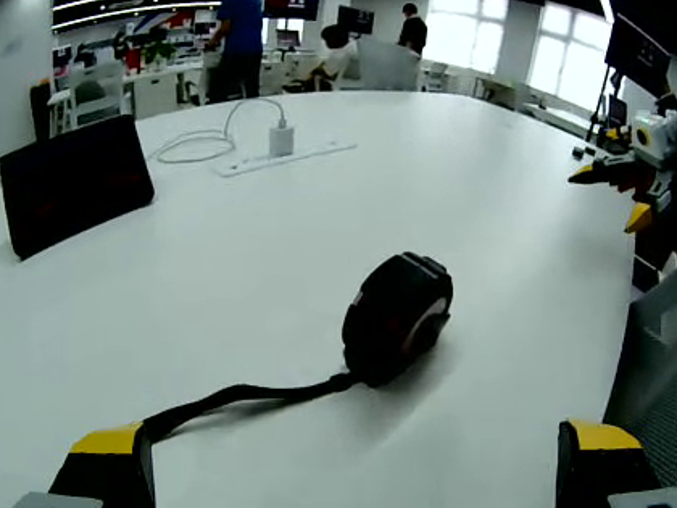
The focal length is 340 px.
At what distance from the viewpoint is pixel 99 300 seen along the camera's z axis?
283 mm

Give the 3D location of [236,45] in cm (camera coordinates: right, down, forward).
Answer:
(-96.5, -186.7, 259.7)

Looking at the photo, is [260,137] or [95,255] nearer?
[95,255]

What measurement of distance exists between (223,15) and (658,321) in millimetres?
3461

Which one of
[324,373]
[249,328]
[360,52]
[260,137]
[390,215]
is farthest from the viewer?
[360,52]

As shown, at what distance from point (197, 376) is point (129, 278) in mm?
155

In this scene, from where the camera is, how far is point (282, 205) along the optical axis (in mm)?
455

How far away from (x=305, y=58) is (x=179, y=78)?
156.1 centimetres

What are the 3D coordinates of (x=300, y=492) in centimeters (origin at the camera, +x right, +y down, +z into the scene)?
(-2.7, 14.5, 17.2)

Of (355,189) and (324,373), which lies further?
(355,189)

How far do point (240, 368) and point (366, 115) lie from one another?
0.88 metres

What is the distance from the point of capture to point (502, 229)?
45.0 cm

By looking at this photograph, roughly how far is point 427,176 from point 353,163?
13.5 cm

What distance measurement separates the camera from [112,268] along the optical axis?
32.5 cm

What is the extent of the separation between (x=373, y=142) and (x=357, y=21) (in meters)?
3.81

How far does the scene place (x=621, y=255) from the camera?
17.12 inches

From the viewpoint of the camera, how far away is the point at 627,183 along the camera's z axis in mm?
366

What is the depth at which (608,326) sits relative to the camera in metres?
0.30

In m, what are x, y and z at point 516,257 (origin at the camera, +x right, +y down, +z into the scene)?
(0.227, 0.003, 0.397)

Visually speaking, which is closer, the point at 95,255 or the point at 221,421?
the point at 221,421

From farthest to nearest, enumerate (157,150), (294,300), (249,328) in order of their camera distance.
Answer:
(157,150) > (294,300) > (249,328)

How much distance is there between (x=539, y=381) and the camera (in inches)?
9.55

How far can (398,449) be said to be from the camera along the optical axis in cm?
19.9
